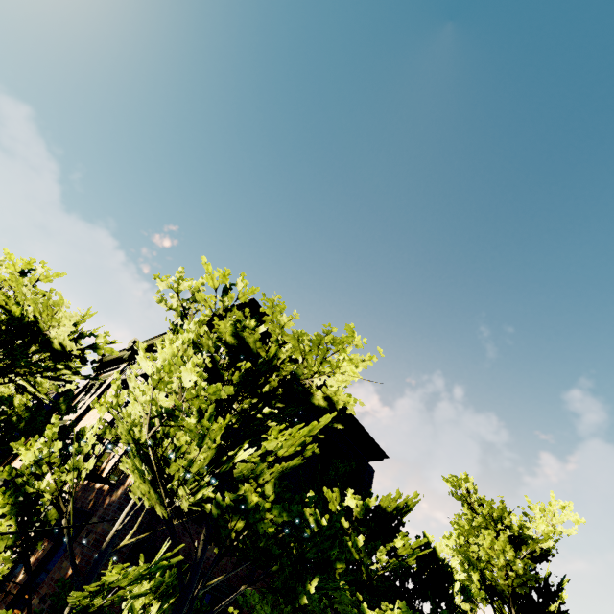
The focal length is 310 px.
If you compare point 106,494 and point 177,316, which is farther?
point 106,494

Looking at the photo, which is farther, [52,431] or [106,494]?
[106,494]

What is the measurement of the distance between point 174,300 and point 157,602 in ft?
18.9

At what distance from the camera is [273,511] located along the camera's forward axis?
381cm

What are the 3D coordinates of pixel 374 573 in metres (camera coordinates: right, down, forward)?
(1.70, 6.69, 7.72)

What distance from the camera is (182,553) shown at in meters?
8.38

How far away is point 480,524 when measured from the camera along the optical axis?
18.0 meters

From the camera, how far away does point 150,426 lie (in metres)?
5.40

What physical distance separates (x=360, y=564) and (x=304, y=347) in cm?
703

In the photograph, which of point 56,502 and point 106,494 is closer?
point 56,502

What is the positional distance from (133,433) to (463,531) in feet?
68.4

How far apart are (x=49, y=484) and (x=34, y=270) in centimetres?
761

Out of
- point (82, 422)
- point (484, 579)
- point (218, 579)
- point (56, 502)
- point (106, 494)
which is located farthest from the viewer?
point (484, 579)

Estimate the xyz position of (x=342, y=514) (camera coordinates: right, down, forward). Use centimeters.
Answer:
(51, 305, 450)

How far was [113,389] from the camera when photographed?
6.13 metres

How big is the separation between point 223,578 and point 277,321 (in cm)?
436

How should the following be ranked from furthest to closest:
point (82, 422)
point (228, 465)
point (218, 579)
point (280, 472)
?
point (82, 422) → point (218, 579) → point (228, 465) → point (280, 472)

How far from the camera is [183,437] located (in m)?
5.72

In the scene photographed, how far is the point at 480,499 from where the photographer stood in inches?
750

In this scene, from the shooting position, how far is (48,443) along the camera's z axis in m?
5.44

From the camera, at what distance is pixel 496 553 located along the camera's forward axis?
55.8 feet

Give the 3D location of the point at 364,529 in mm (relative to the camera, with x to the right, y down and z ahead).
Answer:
(1499, 5833, 8062)

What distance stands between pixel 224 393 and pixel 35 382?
1115 cm
